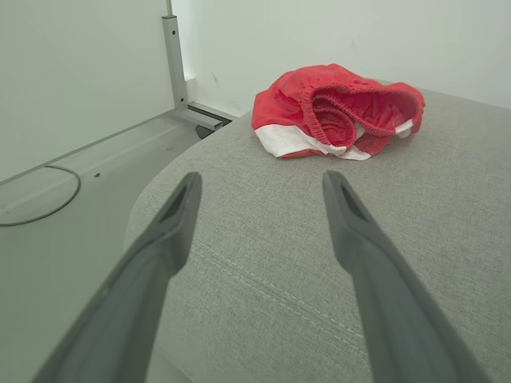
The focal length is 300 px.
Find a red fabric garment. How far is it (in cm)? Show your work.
Position in the image: (325, 112)
Edge pixels: (253, 109), (422, 113)
Size in pixels = sqrt((422 - 253)^2 + (113 - 109)^2) = 169 px
Physical size ≈ 18.0 cm
Distance = focal length * physical size / size in pixels = 300 * 18.0 / 169 = 32.0 cm
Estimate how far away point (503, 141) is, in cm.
34.5
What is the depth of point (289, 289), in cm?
23.4
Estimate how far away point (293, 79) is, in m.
0.323
